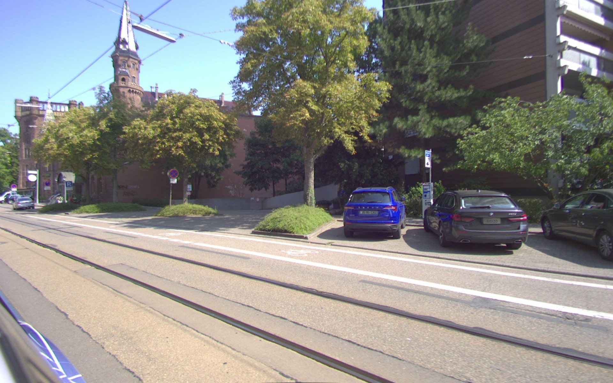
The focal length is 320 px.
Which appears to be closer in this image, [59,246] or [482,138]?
[59,246]

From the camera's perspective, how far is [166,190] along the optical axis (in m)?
42.0

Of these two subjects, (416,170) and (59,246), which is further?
(416,170)

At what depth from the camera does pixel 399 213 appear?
9627mm

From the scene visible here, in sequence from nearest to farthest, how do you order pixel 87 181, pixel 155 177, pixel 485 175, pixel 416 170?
pixel 485 175 → pixel 416 170 → pixel 87 181 → pixel 155 177

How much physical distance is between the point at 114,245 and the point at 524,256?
36.0 feet

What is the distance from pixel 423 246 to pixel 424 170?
15.6 m

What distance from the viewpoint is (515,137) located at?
13.1 m

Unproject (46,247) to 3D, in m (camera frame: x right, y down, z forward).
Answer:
(-7.35, 1.60, 9.16)

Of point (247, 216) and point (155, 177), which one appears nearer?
point (247, 216)

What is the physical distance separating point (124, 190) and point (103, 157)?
1250cm

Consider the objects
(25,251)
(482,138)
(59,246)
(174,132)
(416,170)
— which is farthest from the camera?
(416,170)

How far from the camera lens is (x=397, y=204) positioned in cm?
968

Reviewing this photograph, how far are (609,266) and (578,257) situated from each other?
830mm

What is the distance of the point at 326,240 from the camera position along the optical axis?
32.2ft

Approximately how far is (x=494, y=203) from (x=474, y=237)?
91 centimetres

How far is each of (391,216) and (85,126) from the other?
29.5 m

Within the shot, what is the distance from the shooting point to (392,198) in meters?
9.71

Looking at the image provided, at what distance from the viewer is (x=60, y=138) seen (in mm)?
26971

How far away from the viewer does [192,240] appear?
10.4m

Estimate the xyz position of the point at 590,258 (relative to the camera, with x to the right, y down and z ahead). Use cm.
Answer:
(614, 141, 677)

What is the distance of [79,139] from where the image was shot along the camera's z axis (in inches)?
1062

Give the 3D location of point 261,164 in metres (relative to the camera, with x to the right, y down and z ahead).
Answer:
(-4.22, -2.63, 33.54)
